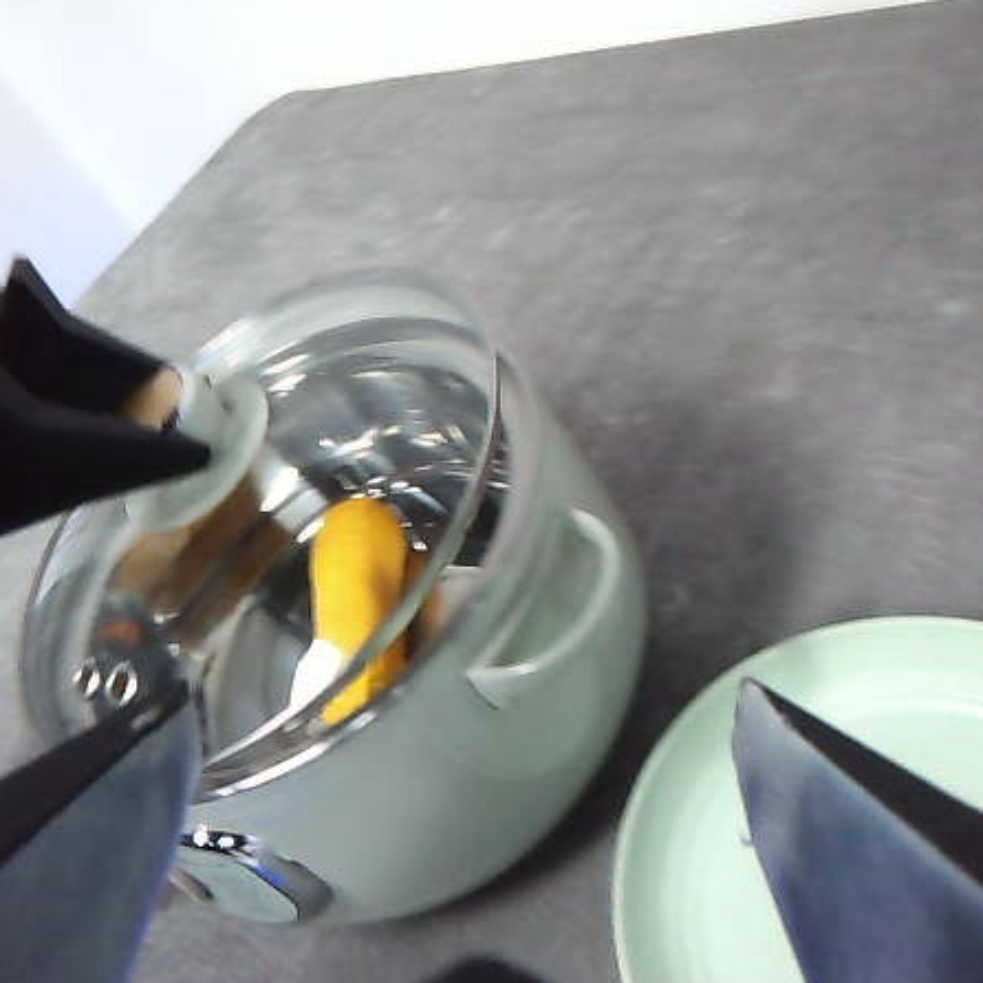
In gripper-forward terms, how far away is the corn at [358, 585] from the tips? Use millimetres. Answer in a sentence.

Along the gripper's pointing direction, the corn at [358, 585] lies ahead of the fingertips by 285 mm.

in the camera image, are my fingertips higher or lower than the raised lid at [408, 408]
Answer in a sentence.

In the camera image, the fingertips appear lower than the raised lid at [408, 408].

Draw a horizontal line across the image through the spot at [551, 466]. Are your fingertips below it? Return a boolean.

True.

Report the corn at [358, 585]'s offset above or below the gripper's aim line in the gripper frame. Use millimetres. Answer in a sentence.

The TCP, moving up or down in the gripper frame to center on the corn at [358, 585], needs to go 118 mm down.

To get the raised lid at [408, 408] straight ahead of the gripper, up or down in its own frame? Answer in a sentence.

In the end effector's frame, the vertical direction toward the raised lid at [408, 408] is down.

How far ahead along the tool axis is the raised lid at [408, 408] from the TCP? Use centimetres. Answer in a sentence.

For the fingertips to be even with the raised lid at [408, 408], the arm must advance 35.2 cm.

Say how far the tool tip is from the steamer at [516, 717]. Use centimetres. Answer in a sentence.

The Euclidean distance from the gripper fingertips to the steamer at [516, 717] is 22.2 cm.

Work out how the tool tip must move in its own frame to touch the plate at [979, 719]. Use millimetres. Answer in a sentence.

In gripper coordinates, the offset from the fingertips to the plate at [979, 719] is 184 mm right, 126 mm down and 191 mm forward.

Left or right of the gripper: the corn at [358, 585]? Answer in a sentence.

Relative to the end effector, the corn at [358, 585] falls on the left.

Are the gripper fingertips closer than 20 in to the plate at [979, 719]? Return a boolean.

True

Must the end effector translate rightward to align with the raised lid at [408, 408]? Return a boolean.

False

